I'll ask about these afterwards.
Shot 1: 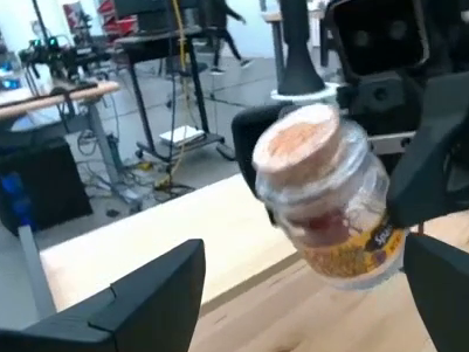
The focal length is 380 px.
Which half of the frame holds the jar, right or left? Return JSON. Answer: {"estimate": "right"}
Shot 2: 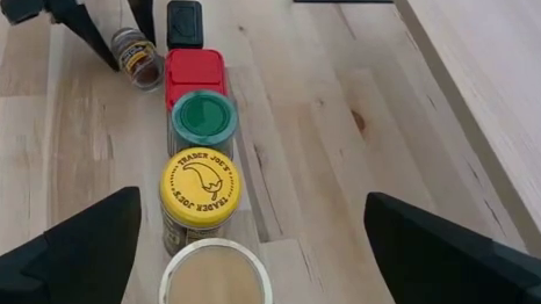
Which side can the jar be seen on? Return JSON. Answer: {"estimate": "left"}
